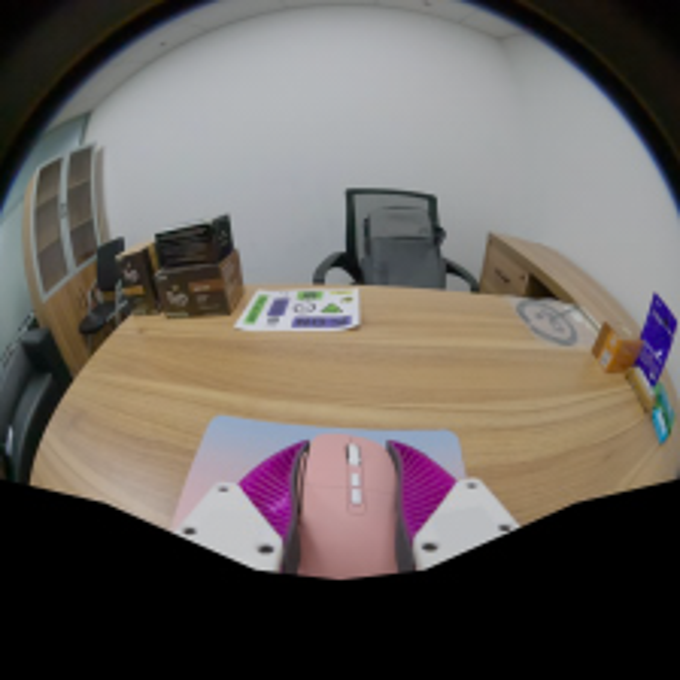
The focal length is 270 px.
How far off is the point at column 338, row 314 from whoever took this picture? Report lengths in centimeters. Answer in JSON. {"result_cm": 43.9}
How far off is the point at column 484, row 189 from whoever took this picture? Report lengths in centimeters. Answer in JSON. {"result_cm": 126.1}
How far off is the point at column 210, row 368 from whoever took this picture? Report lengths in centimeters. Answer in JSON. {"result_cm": 33.3}
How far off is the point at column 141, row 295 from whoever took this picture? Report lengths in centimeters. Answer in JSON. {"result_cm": 43.4}
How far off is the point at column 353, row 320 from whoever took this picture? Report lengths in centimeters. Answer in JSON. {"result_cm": 41.8}
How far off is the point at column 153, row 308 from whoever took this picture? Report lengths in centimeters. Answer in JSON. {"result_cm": 45.6}
